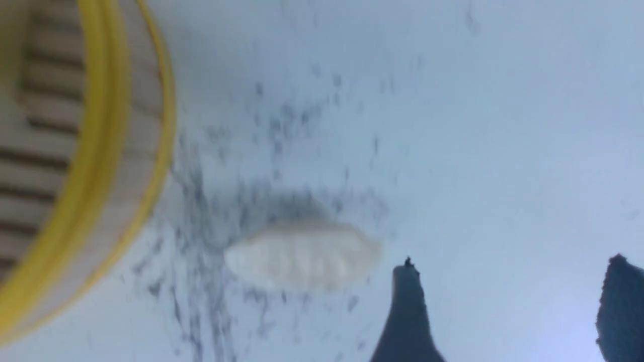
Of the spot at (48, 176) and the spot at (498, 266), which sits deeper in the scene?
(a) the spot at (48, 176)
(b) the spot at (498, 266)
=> (b) the spot at (498, 266)
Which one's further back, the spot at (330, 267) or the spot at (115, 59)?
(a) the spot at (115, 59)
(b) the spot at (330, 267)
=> (b) the spot at (330, 267)
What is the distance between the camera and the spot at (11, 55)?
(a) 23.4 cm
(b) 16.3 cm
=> (b) 16.3 cm
